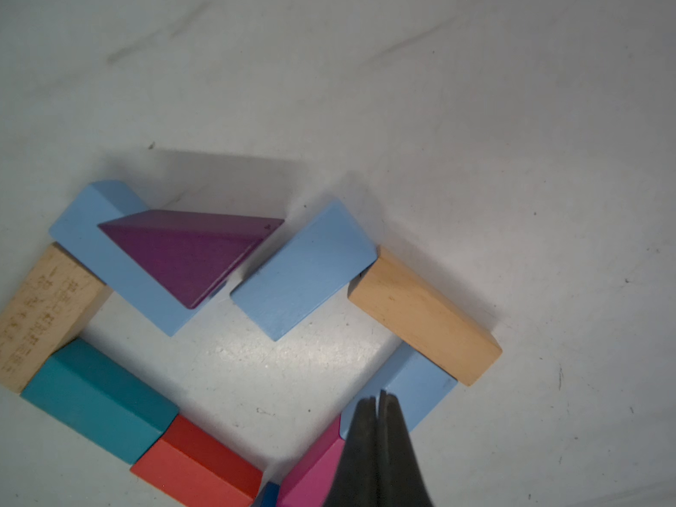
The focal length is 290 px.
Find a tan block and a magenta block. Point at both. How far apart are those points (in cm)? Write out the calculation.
Tan block: pixel (425, 316), depth: about 13.0 cm
Magenta block: pixel (314, 465), depth: about 15.2 cm
Gap across the image: about 9.5 cm
Depth gap = 15.2 - 13.0 = 2.2 cm
Total distance = sqrt(gap across the image^2 + depth gap^2) = sqrt(9.5^2 + 2.2^2) = 9.8 cm
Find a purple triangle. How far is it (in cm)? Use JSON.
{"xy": [185, 252], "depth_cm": 10.3}
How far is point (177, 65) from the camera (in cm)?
11.4
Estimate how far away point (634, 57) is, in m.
0.120
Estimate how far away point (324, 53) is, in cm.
11.5
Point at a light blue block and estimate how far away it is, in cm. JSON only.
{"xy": [421, 383], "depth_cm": 14.1}
